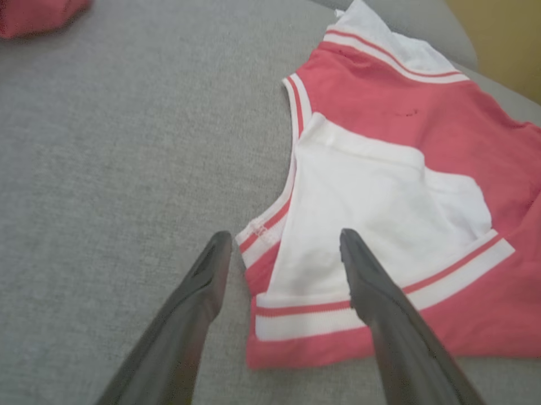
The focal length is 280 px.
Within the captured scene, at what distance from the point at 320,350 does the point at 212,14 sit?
264 millimetres

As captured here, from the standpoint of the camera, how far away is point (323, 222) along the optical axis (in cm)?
14.9

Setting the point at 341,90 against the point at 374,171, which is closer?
the point at 374,171

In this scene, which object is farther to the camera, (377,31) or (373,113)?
(377,31)

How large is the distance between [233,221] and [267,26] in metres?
0.200

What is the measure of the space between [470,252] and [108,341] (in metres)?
0.198

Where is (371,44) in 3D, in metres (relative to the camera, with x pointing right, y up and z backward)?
(0.089, 0.139, -0.241)

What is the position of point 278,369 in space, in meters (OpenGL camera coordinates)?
(0.004, -0.076, -0.121)

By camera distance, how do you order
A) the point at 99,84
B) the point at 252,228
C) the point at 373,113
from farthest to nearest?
the point at 373,113 > the point at 99,84 > the point at 252,228

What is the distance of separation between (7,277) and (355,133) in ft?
0.666

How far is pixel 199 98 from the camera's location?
17.7cm

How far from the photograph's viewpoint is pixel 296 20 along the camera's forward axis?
275mm

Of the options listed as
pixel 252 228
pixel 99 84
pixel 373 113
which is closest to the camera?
pixel 252 228

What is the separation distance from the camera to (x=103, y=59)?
0.175 m

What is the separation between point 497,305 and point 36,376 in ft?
0.757

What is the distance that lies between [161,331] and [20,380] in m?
0.082

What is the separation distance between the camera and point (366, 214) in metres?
0.158

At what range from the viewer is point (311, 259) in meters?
0.136

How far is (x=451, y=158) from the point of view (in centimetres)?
21.3

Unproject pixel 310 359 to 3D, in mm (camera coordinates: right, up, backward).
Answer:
(18, -71, -120)

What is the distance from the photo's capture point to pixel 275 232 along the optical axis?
0.141 meters

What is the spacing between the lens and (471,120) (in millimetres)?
249

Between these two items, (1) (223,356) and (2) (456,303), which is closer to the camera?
(1) (223,356)
